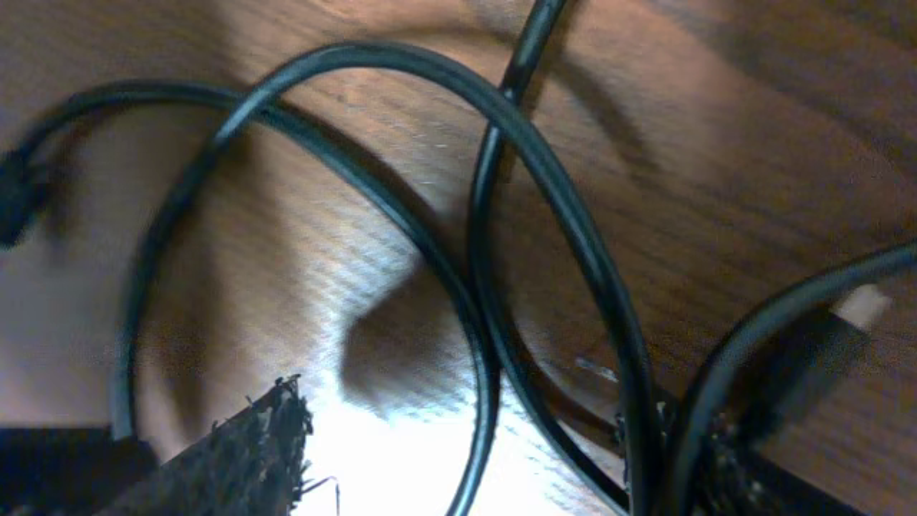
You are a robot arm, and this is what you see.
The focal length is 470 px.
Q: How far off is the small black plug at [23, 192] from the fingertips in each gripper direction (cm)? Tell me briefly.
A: Move the gripper 11.4 cm left, 3.6 cm up and 4.5 cm forward.
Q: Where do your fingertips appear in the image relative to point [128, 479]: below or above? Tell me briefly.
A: The fingertips appear above point [128, 479] in the image.
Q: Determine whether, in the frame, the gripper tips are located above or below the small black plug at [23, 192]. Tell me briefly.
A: The gripper tips appear below the small black plug at [23, 192] in the frame.
